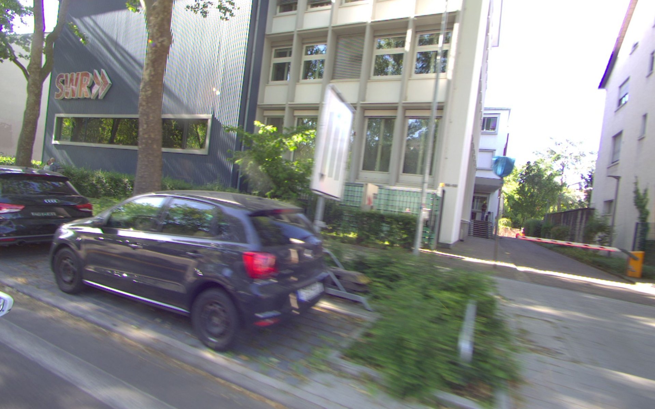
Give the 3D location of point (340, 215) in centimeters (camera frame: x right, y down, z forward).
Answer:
(39, 5, 1091)

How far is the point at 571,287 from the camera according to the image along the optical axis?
8.63 metres

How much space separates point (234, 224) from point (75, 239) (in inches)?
90.9

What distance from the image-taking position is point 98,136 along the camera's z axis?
20615 millimetres

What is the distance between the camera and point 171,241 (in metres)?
3.51

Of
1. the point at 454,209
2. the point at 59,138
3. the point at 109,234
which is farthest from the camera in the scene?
the point at 59,138

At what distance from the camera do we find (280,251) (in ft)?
10.8

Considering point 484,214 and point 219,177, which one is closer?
point 219,177

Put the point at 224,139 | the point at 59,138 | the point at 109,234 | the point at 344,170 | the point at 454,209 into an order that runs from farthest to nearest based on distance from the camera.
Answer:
the point at 59,138 → the point at 224,139 → the point at 454,209 → the point at 344,170 → the point at 109,234

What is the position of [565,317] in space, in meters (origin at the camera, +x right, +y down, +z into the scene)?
(4.01, 1.69, 5.71)

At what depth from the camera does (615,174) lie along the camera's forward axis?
62.1ft

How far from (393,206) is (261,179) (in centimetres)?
558

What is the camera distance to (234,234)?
3.28 metres

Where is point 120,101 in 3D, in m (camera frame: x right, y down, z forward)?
(-12.08, -6.25, 19.54)

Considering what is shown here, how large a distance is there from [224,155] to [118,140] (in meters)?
8.23

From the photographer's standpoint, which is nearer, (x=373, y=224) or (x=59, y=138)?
(x=373, y=224)

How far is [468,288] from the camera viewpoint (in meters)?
4.96

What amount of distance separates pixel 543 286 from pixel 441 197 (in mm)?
4829

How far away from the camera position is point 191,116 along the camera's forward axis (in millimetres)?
17109

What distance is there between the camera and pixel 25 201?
5.45 meters

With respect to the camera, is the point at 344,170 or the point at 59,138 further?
the point at 59,138

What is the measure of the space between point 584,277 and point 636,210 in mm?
7908

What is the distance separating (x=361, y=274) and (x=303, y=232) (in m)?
2.93
